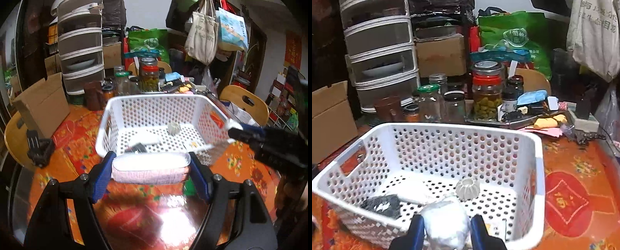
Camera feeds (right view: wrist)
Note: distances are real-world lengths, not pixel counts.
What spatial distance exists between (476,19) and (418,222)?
49.67 inches

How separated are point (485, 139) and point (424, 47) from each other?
802 millimetres

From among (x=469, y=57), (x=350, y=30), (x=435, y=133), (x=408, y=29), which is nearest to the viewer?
(x=435, y=133)

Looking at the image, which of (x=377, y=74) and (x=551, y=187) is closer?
(x=551, y=187)

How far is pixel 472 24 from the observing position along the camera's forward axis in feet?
3.414

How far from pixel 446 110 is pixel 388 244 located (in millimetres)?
403

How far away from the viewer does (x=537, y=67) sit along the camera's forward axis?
3.211 feet

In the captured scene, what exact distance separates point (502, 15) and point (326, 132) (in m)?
0.961

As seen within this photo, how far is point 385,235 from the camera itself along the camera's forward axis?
0.194 meters

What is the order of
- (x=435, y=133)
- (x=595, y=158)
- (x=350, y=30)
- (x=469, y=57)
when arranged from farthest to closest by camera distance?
(x=469, y=57) → (x=350, y=30) → (x=595, y=158) → (x=435, y=133)

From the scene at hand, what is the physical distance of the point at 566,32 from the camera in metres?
1.032

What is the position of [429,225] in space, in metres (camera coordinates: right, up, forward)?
(-0.021, -0.058, 0.104)

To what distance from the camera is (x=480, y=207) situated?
316 mm

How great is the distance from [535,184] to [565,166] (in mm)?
262

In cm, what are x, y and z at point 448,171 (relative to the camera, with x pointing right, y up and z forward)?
(-3.3, -8.9, 37.8)

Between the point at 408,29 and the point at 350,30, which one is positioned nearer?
the point at 350,30

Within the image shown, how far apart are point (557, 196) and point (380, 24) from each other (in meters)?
0.649

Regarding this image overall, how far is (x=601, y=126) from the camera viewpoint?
67.1 cm

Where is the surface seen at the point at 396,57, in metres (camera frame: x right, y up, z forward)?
(-0.220, 0.232, 0.607)

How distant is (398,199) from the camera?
12.05 inches

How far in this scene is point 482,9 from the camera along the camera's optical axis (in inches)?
45.94

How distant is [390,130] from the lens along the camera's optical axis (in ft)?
1.234
